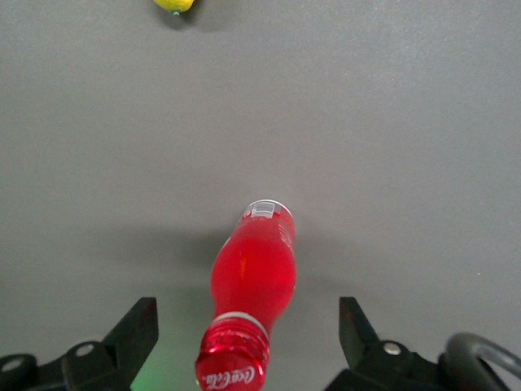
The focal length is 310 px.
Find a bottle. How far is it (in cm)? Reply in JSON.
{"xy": [253, 281], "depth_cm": 16.7}
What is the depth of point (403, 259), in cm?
30.1
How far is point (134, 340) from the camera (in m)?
0.119
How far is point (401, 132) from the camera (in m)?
0.276
